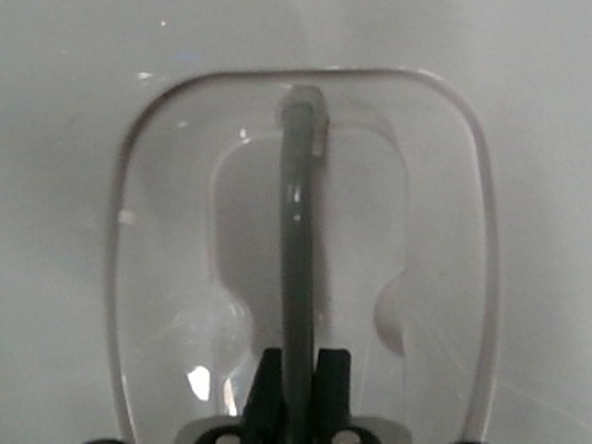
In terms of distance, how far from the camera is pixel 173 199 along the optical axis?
0.919ft

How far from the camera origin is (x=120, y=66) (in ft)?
0.920

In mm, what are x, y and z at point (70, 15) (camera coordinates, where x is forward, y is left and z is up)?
(280, 92, 85)

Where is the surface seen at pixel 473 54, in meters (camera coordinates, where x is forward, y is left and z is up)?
(0.296, -0.079, 0.075)

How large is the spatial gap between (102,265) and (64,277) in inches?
0.69

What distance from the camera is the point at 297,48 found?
28.2 centimetres

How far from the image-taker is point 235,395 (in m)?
0.268

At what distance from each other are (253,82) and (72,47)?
0.075m

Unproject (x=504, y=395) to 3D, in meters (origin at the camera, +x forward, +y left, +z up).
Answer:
(0.330, -0.099, -0.082)

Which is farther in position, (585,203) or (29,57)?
(585,203)

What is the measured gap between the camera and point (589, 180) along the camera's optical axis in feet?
1.034

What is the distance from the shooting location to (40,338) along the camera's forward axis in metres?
0.305

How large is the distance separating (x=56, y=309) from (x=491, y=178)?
197 mm

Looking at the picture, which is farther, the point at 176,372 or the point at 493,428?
the point at 493,428

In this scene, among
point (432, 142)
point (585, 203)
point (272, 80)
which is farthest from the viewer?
point (585, 203)

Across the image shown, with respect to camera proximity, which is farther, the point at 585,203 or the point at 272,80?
the point at 585,203

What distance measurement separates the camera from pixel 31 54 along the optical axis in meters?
0.282

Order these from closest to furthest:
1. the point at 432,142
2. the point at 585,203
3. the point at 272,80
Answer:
the point at 272,80, the point at 432,142, the point at 585,203

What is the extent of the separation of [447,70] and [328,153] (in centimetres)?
6.7

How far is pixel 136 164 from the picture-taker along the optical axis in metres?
0.286

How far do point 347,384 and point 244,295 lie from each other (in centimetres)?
11.9

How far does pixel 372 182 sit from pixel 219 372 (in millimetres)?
97

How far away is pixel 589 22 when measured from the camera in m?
0.298
